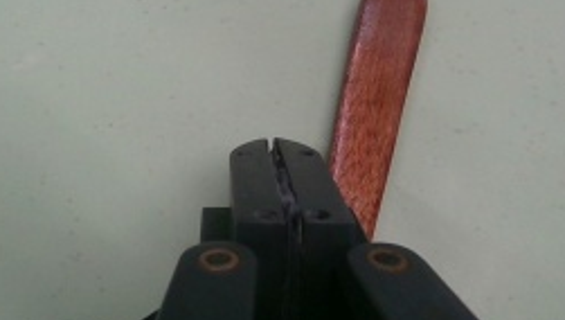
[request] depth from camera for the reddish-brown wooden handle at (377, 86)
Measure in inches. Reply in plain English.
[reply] The z-distance from the camera to the reddish-brown wooden handle at (377, 86) is 5 inches.
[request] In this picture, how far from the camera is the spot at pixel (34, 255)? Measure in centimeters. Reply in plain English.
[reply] Relative to the camera, the spot at pixel (34, 255) sits at a depth of 11 centimeters.
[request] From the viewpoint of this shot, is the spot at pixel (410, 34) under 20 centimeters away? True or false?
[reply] True
